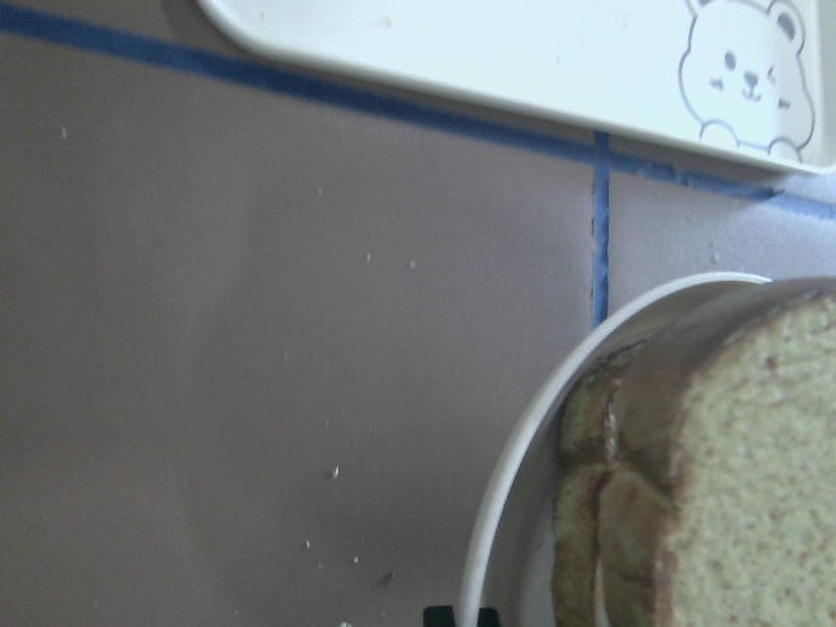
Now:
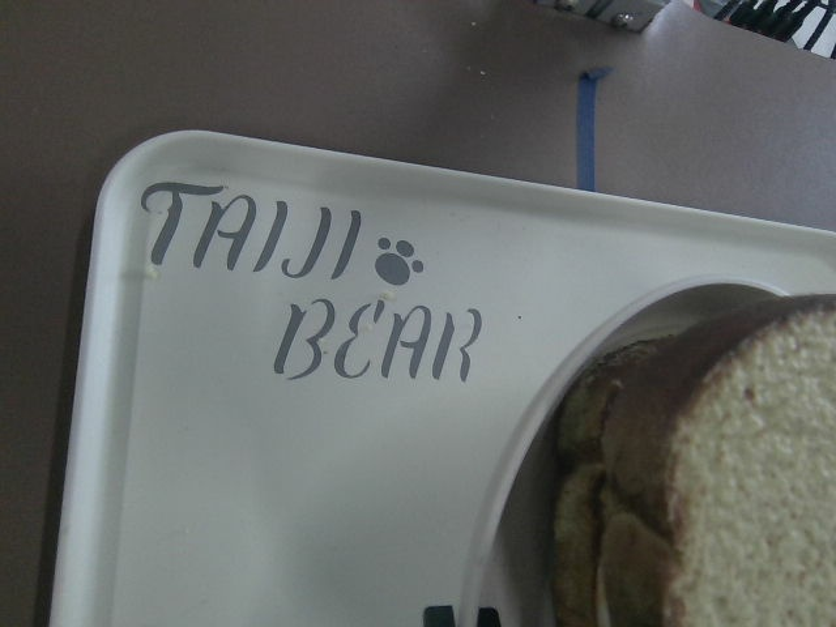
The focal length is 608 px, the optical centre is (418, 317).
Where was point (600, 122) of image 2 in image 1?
out of view
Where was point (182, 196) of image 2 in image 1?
out of view
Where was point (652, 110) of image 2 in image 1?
out of view
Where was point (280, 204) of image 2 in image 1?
out of view
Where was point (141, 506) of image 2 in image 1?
out of view
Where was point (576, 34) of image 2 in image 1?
out of view
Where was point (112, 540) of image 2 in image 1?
out of view
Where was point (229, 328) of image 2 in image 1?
out of view
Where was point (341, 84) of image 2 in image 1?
out of view
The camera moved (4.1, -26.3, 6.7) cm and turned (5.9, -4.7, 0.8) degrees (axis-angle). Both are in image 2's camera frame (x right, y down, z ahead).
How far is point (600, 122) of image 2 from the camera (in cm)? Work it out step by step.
In image 1: out of view, so can't triangulate
Depth by eye: about 30.6 cm
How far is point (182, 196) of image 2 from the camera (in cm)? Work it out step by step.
In image 1: out of view, so can't triangulate
Depth by eye: about 22.6 cm
